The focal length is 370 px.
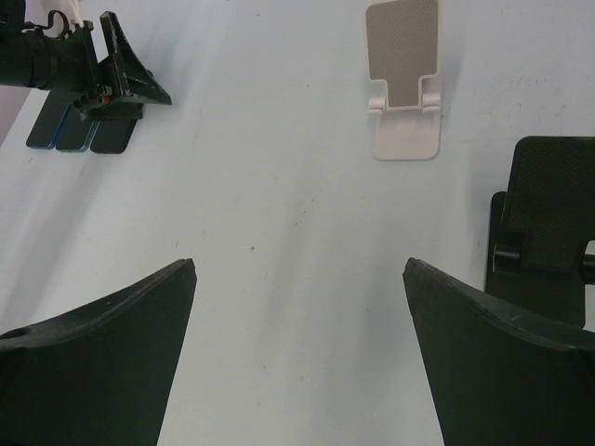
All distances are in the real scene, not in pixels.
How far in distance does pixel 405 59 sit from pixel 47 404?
34.3 centimetres

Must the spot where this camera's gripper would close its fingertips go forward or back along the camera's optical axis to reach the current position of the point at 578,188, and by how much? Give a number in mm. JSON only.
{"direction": "forward", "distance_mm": 70}

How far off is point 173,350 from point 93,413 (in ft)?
0.15

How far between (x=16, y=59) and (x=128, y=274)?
26.0 centimetres

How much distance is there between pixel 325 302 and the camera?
1.181 ft

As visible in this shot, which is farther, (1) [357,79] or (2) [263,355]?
(1) [357,79]

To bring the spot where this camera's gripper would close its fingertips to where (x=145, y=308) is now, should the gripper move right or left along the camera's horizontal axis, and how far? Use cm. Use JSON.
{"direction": "left", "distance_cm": 4.3}

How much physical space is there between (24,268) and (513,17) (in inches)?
28.30

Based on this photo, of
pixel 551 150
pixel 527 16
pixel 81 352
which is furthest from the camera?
pixel 527 16

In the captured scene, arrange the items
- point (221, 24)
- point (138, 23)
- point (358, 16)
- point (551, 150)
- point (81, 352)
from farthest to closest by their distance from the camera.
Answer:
point (138, 23) > point (221, 24) > point (358, 16) > point (551, 150) > point (81, 352)

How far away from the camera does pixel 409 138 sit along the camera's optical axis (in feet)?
1.26

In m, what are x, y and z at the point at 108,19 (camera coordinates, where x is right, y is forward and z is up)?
(-0.228, 0.424, 0.243)

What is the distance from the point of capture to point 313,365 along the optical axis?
34.3 centimetres

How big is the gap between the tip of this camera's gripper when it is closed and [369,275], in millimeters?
218

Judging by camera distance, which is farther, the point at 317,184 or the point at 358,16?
the point at 358,16

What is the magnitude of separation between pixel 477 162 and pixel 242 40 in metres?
0.39

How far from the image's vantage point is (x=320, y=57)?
0.47 metres

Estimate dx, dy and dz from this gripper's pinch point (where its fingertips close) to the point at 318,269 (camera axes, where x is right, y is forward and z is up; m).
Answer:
(0.018, 0.224, -0.028)

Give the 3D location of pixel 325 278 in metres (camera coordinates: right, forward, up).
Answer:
(0.024, 0.368, -0.053)

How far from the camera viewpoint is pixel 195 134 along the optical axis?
502 mm

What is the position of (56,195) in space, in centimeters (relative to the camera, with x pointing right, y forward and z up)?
(-38.3, 56.1, 4.8)

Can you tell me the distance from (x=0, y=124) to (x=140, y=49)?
33.0 cm

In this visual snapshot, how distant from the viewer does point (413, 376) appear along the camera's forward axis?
0.31 metres

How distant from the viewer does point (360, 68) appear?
44.6 cm

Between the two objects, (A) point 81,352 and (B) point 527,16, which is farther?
(B) point 527,16

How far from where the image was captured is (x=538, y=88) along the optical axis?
0.36 meters

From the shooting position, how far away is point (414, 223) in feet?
1.17
